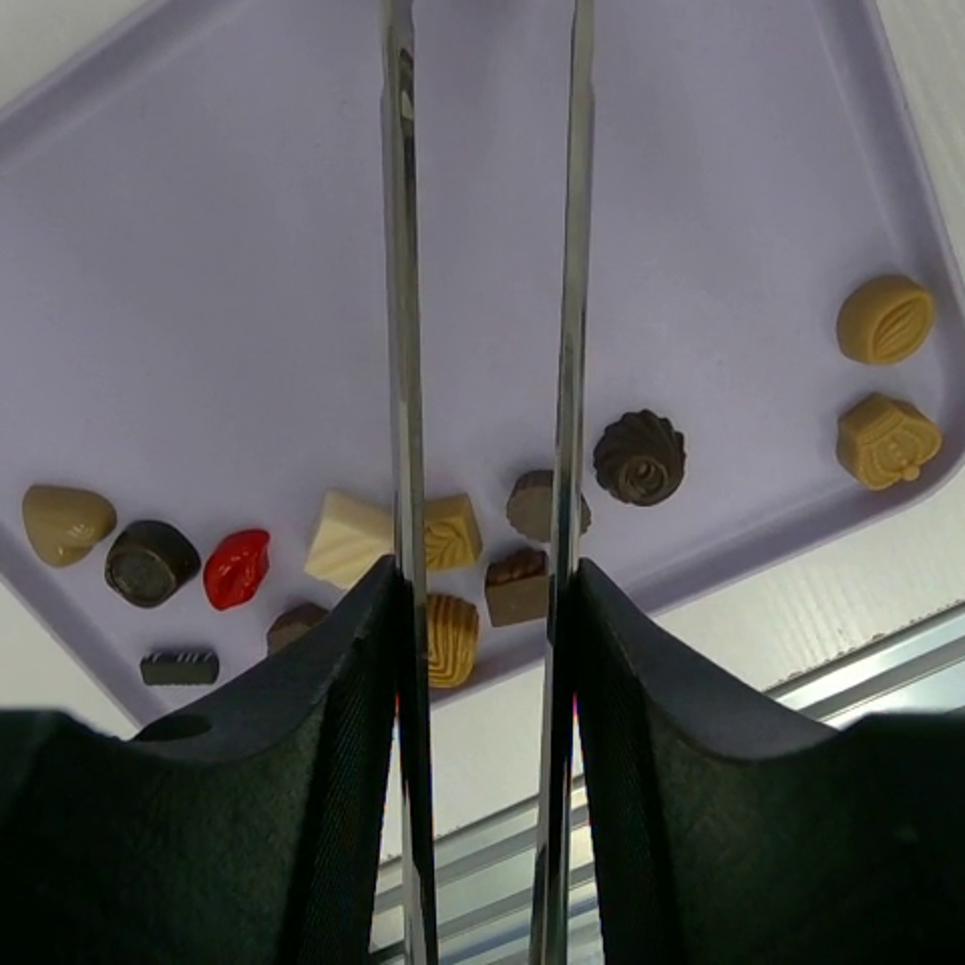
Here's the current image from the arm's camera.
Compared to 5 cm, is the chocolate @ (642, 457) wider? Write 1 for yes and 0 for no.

0

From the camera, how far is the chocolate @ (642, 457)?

23.1 cm.

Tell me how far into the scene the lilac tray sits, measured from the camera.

23.4 cm.

